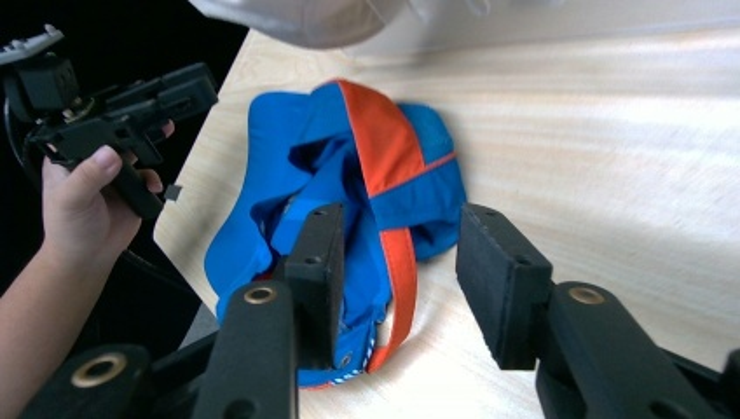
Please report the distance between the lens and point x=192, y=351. 6.5 cm, roughly.
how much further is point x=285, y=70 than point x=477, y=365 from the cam By about 23.7 cm.
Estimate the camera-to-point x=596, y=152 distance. It's 16.3 cm away.
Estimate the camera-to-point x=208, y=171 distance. Close to 44.6 cm.
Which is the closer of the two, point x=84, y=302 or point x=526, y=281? Point x=526, y=281 sits closer.
